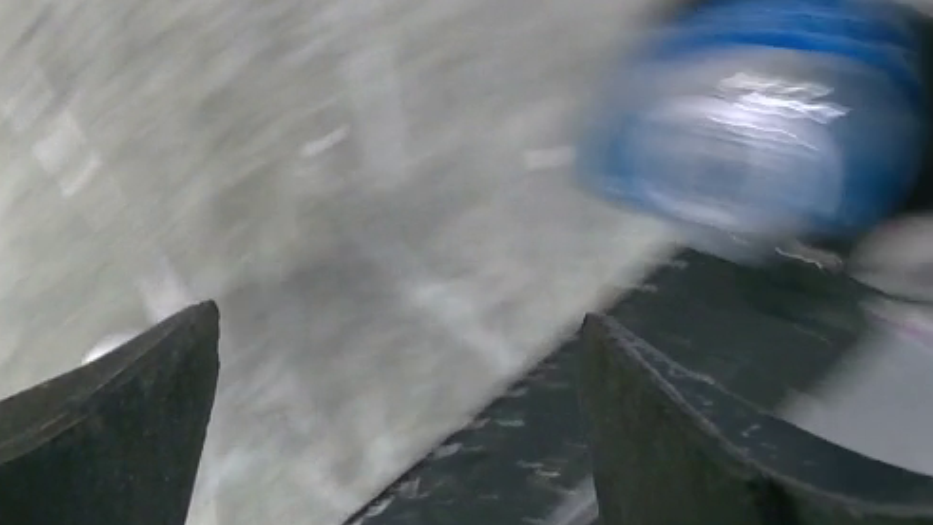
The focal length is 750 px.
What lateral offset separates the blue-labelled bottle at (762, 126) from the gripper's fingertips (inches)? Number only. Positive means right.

3.1

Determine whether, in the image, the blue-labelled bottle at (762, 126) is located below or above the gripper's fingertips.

above

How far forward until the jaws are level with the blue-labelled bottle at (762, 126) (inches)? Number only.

1.6

